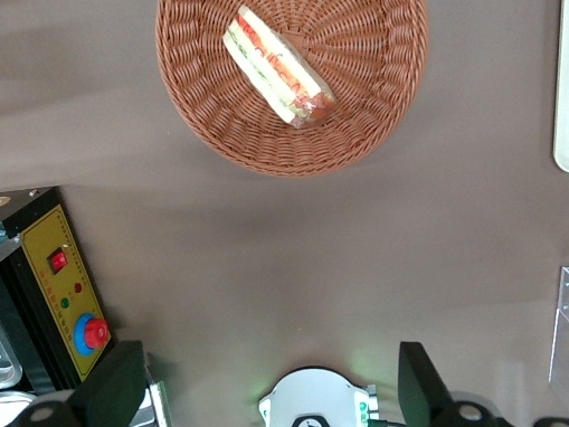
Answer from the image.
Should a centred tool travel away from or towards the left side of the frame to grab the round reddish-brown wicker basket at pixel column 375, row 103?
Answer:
away from
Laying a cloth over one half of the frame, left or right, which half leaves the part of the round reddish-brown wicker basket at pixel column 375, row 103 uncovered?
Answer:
left
